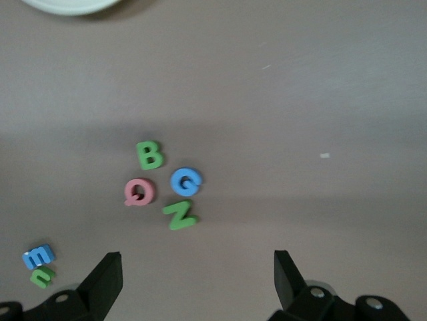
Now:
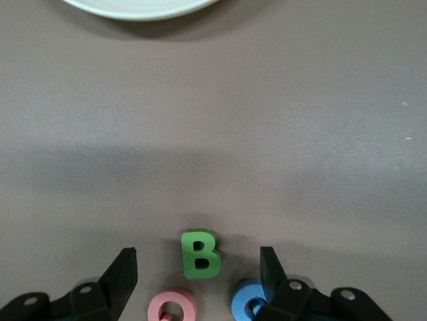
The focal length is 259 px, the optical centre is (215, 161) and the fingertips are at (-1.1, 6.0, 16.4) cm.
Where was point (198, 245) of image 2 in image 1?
[148, 149]
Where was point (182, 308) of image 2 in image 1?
[145, 189]
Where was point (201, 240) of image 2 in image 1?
[148, 146]
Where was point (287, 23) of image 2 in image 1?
out of view
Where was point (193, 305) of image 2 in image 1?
[149, 185]
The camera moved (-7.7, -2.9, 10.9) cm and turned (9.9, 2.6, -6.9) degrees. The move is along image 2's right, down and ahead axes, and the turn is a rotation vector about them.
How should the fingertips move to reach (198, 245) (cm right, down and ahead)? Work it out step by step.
In image 1: (148, 149)
Lens distortion: small
Corrected for the turn = (148, 149) rotated by (-9.9, -2.6, 6.9) degrees = (134, 185)
Shift in x = 134 − 198 = -64 px
Pixels from centre = 134 − 215 = -81 px
Depth = (focal length × move right − pixels from centre × move ahead) ÷ shift = (259 × (-7.7) − (-81) × 10.9) ÷ (-64) = (-1994.3 − (-882.9)) ÷ (-64) = -1111.4 ÷ (-64) = 17.4 cm
Right of the camera = (x − centre x) × depth ÷ focal length = (198 − 215) × 17.4 ÷ 259 = -1.1 cm
Down from the camera = (y − centre y) × depth ÷ focal length = (245 − 161) × 17.4 ÷ 259 = 5.6 cm
From the fingertips = (right, down, depth) − fingertips = (-1.1, 5.6, 17.4) − (-1.1, 6.0, 16.4) = (0.0, -0.4, 1.0) cm
Would closing now pinch that exact spot? maybe
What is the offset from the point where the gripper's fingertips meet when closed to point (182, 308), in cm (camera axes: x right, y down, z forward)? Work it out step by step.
In image 1: (145, 189)
Lens distortion: small
Corrected for the turn = (145, 189) rotated by (-9.9, -2.6, 6.9) degrees = (124, 226)
Shift in y = 226 − 308 = -82 px
Pixels from centre = 226 − 161 = 65 px
Depth = (focal length × move down − pixels from centre × move ahead) ÷ shift = (259 × (-2.9) − 65 × 10.9) ÷ (-82) = (-751.1 − 708.5) ÷ (-82) = -1459.6 ÷ (-82) = 17.8 cm
Right of the camera = (x − centre x) × depth ÷ focal length = (182 − 215) × 17.8 ÷ 259 = -2.3 cm
Down from the camera = (y − centre y) × depth ÷ focal length = (308 − 161) × 17.8 ÷ 259 = 10.1 cm
From the fingertips = (right, down, depth) − fingertips = (-2.3, 10.1, 17.8) − (-1.1, 6.0, 16.4) = (-1.2, 4.1, 1.4) cm
Would closing now pinch that exact spot? no
